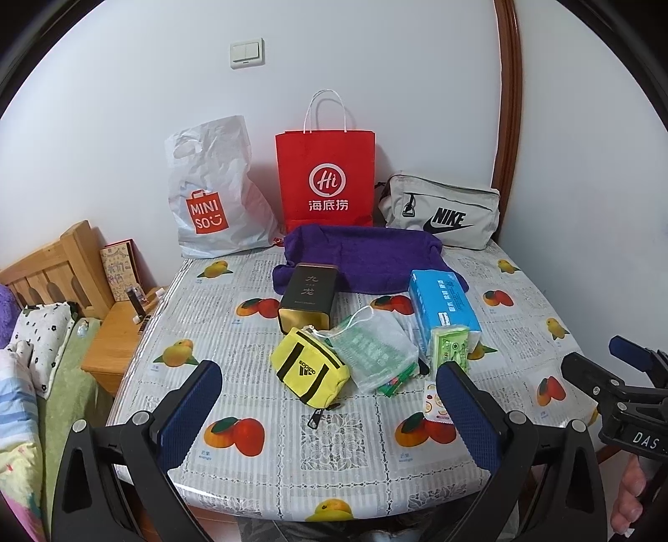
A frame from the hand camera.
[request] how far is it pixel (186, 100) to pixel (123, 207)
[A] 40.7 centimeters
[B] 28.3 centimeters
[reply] A
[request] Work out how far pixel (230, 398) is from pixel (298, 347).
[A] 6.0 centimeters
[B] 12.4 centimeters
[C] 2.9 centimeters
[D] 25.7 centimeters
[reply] B
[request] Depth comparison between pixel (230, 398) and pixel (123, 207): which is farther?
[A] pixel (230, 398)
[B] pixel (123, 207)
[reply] B
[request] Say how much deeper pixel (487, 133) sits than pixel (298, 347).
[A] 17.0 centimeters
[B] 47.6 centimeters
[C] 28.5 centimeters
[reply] C
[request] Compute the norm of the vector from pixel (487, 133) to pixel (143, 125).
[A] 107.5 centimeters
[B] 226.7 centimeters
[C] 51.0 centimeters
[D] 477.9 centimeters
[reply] A
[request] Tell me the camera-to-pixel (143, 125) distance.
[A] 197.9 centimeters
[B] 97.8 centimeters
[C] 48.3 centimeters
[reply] C
